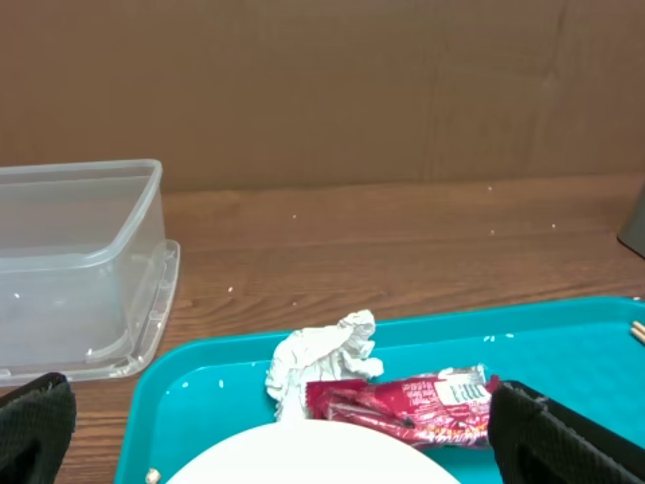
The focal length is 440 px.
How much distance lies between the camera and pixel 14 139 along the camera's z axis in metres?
0.546

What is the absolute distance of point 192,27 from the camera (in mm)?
505

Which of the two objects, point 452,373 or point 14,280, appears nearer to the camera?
point 14,280

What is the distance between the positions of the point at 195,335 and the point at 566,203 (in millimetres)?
481

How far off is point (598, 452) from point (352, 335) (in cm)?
23.6

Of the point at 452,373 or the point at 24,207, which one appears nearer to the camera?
the point at 452,373

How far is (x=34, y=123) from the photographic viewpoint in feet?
1.767

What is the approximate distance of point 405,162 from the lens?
0.617 meters

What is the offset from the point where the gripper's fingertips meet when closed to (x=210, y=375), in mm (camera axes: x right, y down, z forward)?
(-73, 64, 218)

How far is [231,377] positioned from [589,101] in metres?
0.578

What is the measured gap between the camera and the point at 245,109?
560 millimetres

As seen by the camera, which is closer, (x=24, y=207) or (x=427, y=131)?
(x=24, y=207)

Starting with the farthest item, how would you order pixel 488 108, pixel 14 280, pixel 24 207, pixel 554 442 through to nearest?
pixel 488 108 → pixel 24 207 → pixel 14 280 → pixel 554 442

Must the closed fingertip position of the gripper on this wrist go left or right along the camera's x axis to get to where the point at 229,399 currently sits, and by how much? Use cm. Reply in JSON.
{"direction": "left", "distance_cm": 5.5}

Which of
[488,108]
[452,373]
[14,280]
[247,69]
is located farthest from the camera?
[488,108]

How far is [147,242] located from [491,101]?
472 mm

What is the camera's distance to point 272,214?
545mm

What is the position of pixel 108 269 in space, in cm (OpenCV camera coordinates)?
(-14.0, 1.8, 27.2)

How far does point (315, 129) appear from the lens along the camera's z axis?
0.583m

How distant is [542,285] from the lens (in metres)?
0.421

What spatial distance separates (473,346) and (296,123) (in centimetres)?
36.2

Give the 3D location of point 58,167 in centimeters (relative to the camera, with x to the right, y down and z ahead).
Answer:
(-25.2, -7.1, 39.4)

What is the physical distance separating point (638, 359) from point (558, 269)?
0.404ft

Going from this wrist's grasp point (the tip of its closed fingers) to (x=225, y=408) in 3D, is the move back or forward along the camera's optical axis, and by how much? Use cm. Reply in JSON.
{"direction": "forward", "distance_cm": 19.4}

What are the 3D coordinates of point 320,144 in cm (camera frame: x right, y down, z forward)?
(-0.4, -13.1, 59.3)

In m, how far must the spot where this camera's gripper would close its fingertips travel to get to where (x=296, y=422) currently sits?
0.168

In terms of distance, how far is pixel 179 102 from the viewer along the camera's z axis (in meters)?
0.546
